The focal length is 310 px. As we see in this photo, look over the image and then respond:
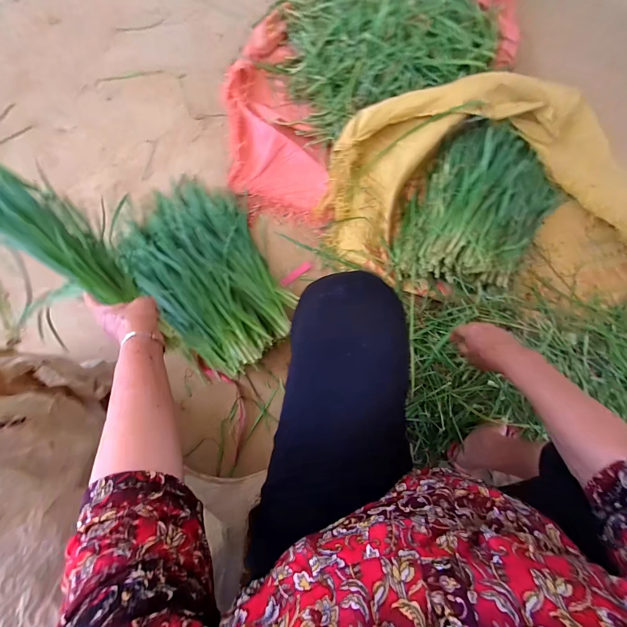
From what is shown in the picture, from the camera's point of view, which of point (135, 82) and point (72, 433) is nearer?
point (72, 433)

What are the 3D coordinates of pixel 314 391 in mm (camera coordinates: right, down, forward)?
(2, 97, 381)

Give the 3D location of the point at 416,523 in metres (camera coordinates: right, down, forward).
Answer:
(0.089, 0.182, 0.265)

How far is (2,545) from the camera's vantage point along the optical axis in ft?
1.117

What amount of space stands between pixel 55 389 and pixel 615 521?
0.852 m

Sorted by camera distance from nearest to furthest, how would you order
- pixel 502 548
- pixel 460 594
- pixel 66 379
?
pixel 460 594, pixel 502 548, pixel 66 379

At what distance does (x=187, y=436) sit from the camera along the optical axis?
0.717 metres

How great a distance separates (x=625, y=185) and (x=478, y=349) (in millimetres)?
743

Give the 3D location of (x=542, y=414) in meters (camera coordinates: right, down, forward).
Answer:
(0.291, 0.128, 0.388)

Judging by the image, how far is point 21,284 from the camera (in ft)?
2.475

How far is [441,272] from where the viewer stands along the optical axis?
70.8cm

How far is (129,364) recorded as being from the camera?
0.370 m

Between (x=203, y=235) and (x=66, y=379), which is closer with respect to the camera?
(x=66, y=379)

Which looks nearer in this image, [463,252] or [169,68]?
[463,252]

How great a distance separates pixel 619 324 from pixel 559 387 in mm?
656

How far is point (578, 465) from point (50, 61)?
56.95 inches

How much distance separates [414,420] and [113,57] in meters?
1.264

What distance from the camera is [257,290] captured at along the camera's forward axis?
69.9 centimetres

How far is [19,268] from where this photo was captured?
75.9cm

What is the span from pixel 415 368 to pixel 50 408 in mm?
714

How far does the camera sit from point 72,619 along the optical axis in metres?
0.206

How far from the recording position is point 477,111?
2.605 ft

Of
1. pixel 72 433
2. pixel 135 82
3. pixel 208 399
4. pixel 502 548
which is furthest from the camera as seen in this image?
pixel 135 82
